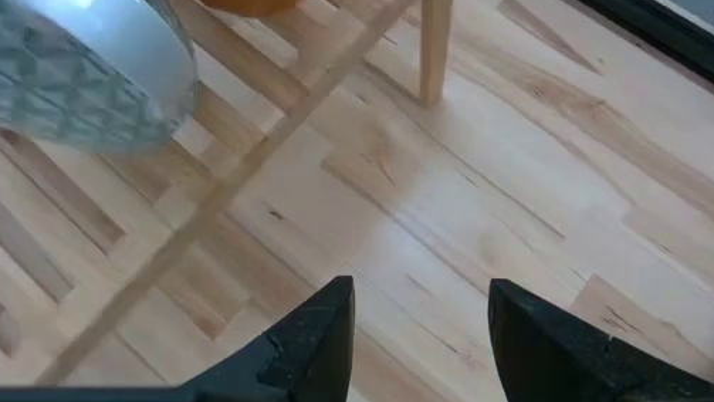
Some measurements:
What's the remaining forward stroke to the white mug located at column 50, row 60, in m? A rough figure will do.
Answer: 0.04 meters
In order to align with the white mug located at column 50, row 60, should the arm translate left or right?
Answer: left
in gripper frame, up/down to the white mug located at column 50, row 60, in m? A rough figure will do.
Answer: up: 0.05 meters
